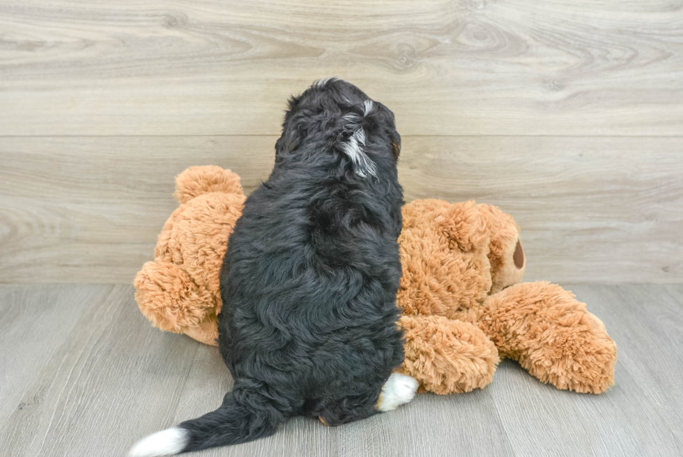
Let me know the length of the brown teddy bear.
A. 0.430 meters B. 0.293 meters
A
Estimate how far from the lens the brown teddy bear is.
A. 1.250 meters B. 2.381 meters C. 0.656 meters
C
